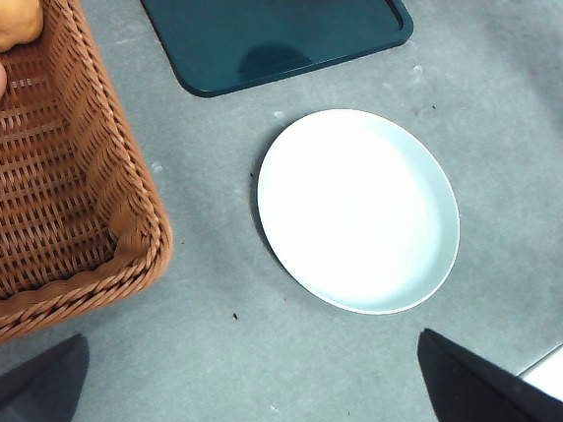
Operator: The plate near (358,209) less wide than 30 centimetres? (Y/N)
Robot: Y
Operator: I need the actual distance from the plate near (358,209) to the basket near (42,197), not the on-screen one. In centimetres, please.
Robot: ~25.7 centimetres
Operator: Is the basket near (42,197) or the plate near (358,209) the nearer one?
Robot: Should be the basket.
